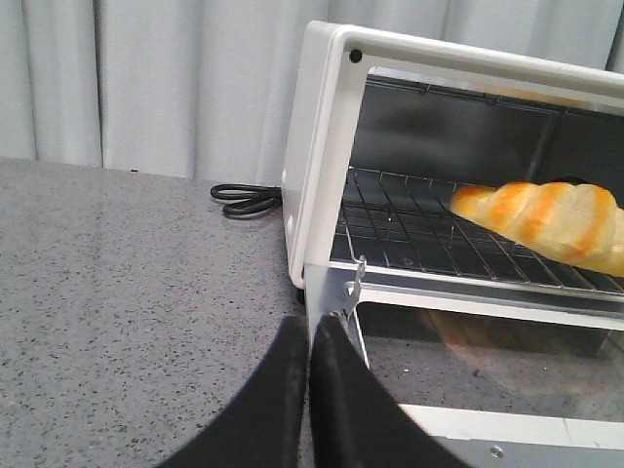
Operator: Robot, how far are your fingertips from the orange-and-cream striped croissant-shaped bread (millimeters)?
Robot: It measures 276 mm.
